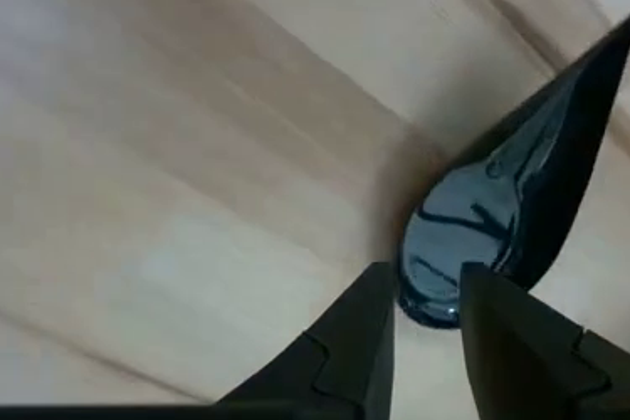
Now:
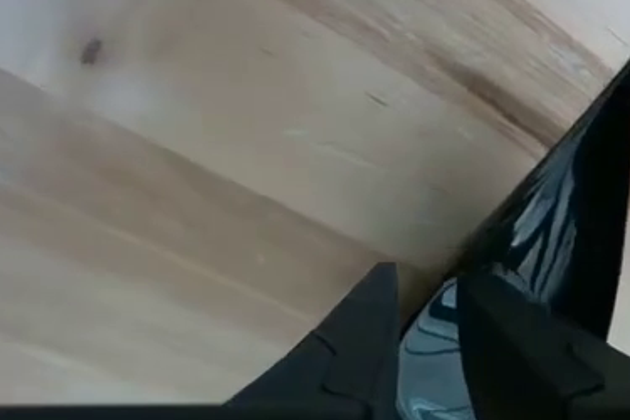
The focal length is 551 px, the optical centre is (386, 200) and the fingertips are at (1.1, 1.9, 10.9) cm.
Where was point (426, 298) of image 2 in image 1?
[440, 175]
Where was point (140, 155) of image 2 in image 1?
[262, 28]
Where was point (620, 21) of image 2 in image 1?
out of view
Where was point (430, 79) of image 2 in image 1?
[477, 4]
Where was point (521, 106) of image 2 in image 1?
[539, 36]
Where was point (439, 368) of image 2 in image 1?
[444, 237]
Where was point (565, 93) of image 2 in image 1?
[573, 31]
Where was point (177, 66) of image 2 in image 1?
out of view
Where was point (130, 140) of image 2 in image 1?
[257, 16]
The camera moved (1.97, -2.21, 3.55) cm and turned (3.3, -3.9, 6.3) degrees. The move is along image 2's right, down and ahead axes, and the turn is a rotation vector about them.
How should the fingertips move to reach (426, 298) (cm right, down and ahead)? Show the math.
Match in image 1: (440, 175)
Lens distortion: small
Corrected for the turn = (440, 175) rotated by (-3.3, 3.9, -6.3) degrees = (477, 199)
Parallax in y = 199 − 298 = -99 px
Pixels from centre = 199 − 200 = -1 px
Depth = (focal length × move down − pixels from centre × move ahead) ÷ parallax = (551 × (-2.21) − (-1) × 3.55) ÷ (-99) = (-1217.71 − (-3.55)) ÷ (-99) = -1214.16 ÷ (-99) = 12.3 cm
Right of the camera = (x − centre x) × depth ÷ focal length = (426 − 386) × 12.3 ÷ 551 = 0.9 cm
Down from the camera = (y − centre y) × depth ÷ focal length = (298 − 200) × 12.3 ÷ 551 = 2.2 cm
From the fingertips = (right, down, depth) − fingertips = (0.9, 2.2, 12.3) − (1.1, 1.9, 10.9) = (-0.2, 0.3, 1.4) cm
Between the fingers? maybe
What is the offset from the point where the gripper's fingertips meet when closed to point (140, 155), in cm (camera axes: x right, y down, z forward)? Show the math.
Match in image 1: (262, 28)
Lens distortion: small
Corrected for the turn = (262, 28) rotated by (-3.3, 3.9, -6.3) degrees = (287, 76)
Parallax in x = 287 − 140 = 147 px
Pixels from centre = 287 − 386 = -99 px
Depth = (focal length × move right − pixels from centre × move ahead) ÷ parallax = (551 × 1.97 − (-99) × 3.55) ÷ 147 = (1085.47 − (-351.45)) ÷ 147 = 1436.92 ÷ 147 = 9.8 cm
Right of the camera = (x − centre x) × depth ÷ focal length = (140 − 386) × 9.8 ÷ 551 = -4.4 cm
Down from the camera = (y − centre y) × depth ÷ focal length = (155 − 200) × 9.8 ÷ 551 = -0.8 cm
From the fingertips = (right, down, depth) − fingertips = (-4.4, -0.8, 9.8) − (1.1, 1.9, 10.9) = (-5.5, -2.7, -1.1) cm
Between the fingers? no
